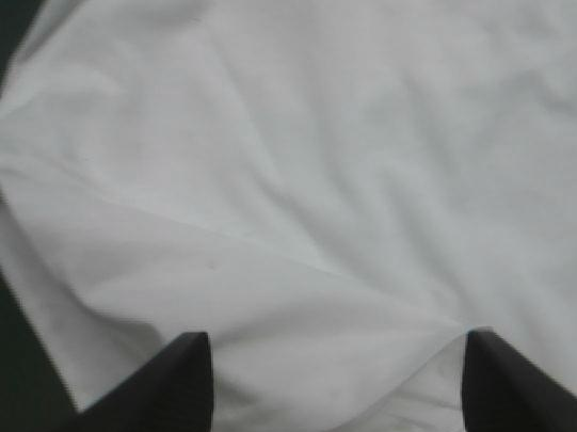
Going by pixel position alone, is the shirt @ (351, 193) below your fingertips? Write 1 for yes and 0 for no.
0
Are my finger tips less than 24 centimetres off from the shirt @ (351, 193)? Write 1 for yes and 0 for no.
1
